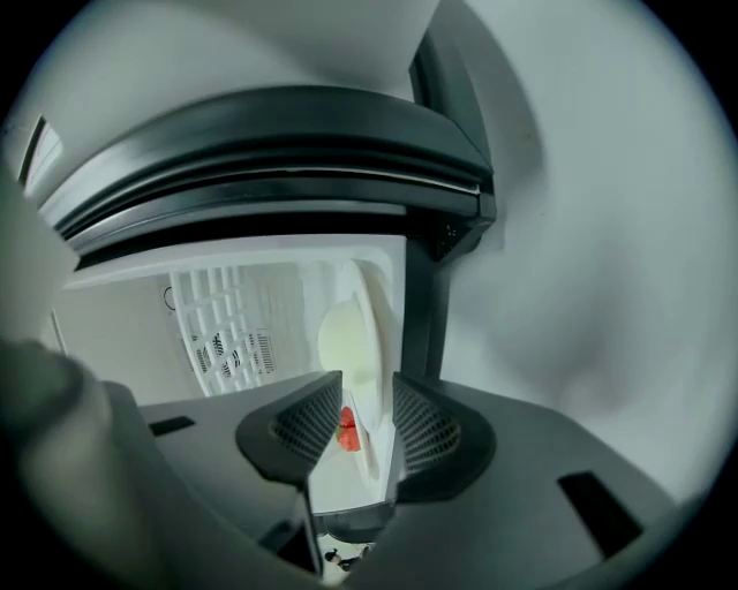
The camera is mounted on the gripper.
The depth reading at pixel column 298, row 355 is 314 millimeters.
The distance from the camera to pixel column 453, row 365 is 136 millimeters.
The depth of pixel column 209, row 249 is 76 millimeters.
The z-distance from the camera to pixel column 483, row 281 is 103 millimeters.
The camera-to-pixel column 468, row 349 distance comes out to 120 millimeters.
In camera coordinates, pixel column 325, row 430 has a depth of 87 millimeters.
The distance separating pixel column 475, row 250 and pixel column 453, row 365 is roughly 98 millimeters.
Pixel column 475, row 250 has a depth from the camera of 106 millimeters.
